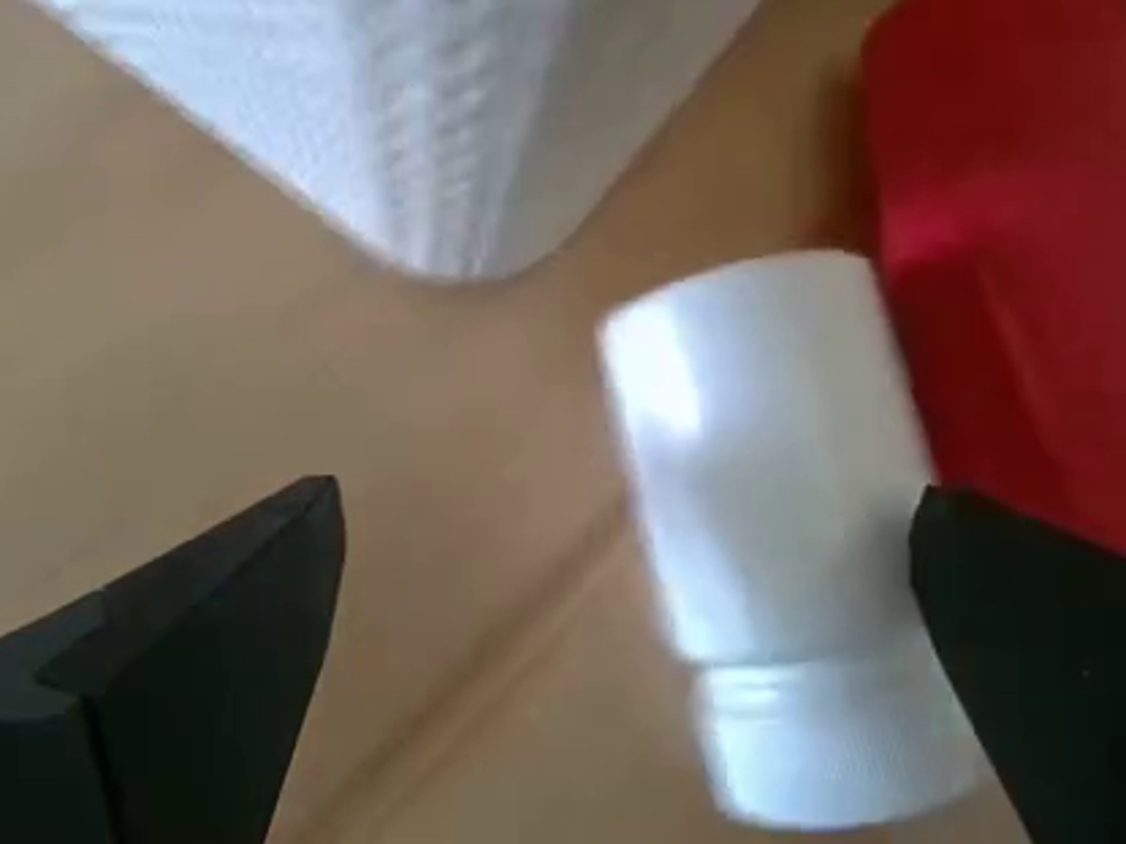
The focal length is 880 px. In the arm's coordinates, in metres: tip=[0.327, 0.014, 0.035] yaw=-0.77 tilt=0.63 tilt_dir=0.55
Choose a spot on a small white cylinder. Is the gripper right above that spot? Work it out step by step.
Small white cylinder: at (785, 519)
Spot straight below the gripper: (574, 535)
Gap right in the image ≈ 0.022 m
Gap up in the image ≈ 0.000 m
Image right, in the arm's axes = (cos(yaw), sin(yaw)) = (cos(-0.77), sin(-0.77)) = (0.718, -0.696)
Image up, in the arm's axes = (-sin(yaw), cos(yaw)) = (0.696, 0.718)
Move = gap right × image right + gap up × image up = 0.022 × (0.718, -0.696) + 0.000 × (0.696, 0.718) = (0.016, -0.015) m
New position = tip + move = (0.327, 0.014) + (0.016, -0.015) = (0.343, -0.001) m
Distance to move = √(0.016² + (-0.015)²) = 0.022 m
Lined up (within 0.02 m)? 0.022 ≥ 0.02, so no
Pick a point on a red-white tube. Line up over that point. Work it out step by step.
Red-white tube: at (1029, 248)
Spot straight below the gripper: (574, 535)
Gap right in the image ≈ 0.060 m
Gap up in the image ≈ 0.039 m
Image right, in the arm's axes = (cos(yaw), sin(yaw)) = (cos(-0.77), sin(-0.77)) = (0.718, -0.696)
Image up, in the arm's axes = (-sin(yaw), cos(yaw)) = (0.696, 0.718)
Move = gap right × image right + gap up × image up = 0.060 × (0.718, -0.696) + 0.039 × (0.696, 0.718) = (0.070, -0.014) m
New position = tip + move = (0.327, 0.014) + (0.070, -0.014) = (0.397, 0.000) m
Distance to move = √(0.070² + (-0.014)²) = 0.071 m
Already lined up (within 0.02 m)? 0.071 ≥ 0.02, so no
